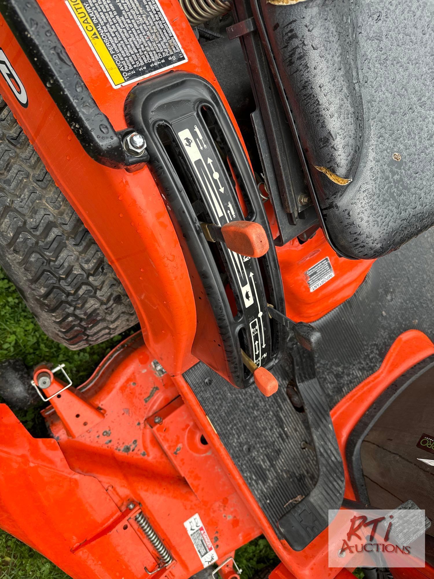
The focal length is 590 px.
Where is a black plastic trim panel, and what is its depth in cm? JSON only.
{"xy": [213, 201], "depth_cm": 77.2}
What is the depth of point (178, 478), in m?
1.17
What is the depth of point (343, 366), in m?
1.27
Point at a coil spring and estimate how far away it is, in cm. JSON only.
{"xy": [153, 538], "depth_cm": 108.8}
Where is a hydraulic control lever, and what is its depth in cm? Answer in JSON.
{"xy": [239, 236], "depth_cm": 71.7}
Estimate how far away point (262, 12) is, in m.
0.74
